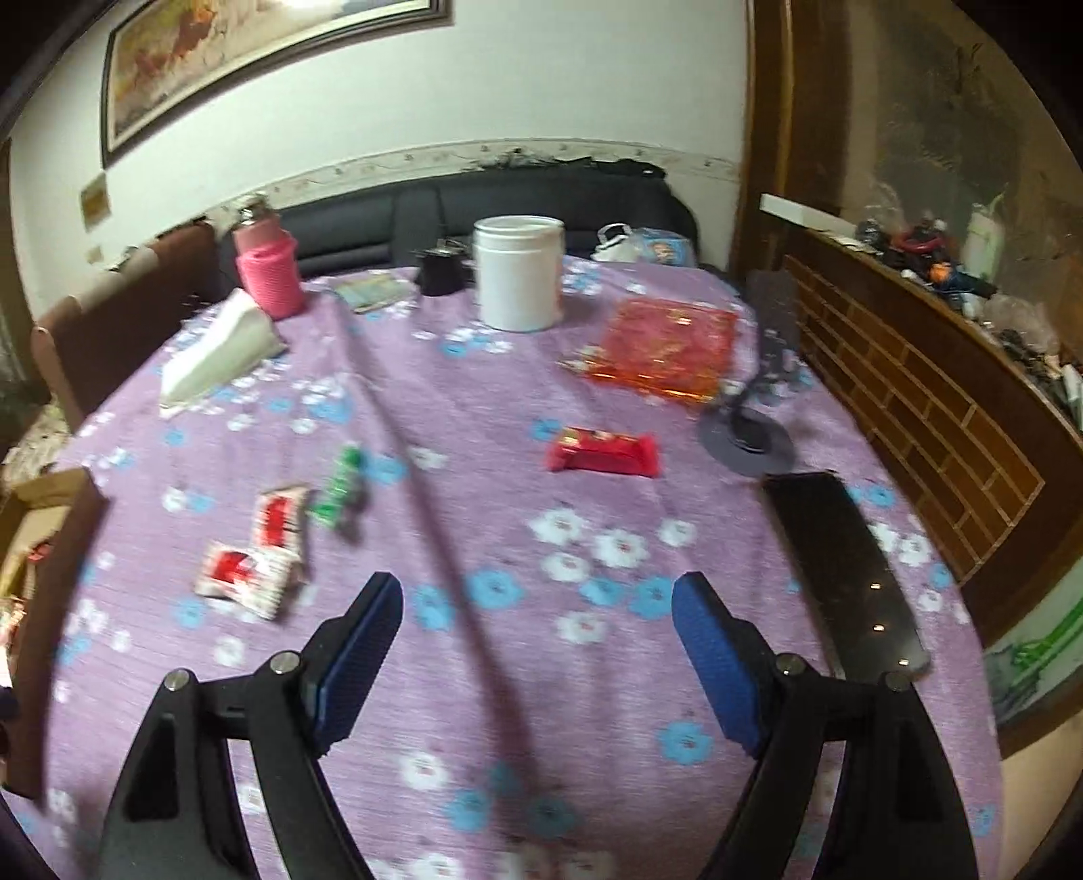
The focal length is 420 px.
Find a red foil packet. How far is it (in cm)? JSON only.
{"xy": [577, 447], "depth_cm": 25.4}
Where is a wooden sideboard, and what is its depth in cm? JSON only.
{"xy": [866, 337], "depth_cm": 67.8}
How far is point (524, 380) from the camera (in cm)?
32.9
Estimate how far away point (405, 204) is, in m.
1.18
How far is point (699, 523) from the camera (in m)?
0.23
